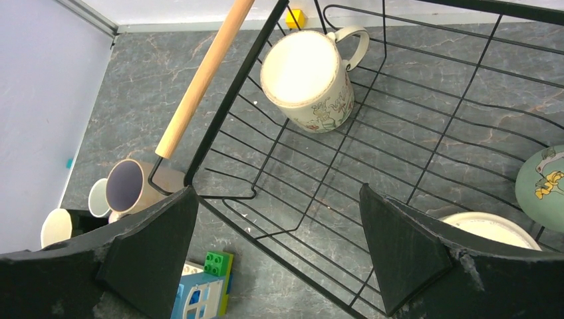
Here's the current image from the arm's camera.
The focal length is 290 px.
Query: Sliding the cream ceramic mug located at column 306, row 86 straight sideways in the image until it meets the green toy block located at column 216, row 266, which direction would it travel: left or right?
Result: Left.
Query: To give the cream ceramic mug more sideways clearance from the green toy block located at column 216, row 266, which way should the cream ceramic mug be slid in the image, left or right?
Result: Right.
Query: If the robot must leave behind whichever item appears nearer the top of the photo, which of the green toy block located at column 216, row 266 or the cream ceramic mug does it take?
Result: The green toy block.
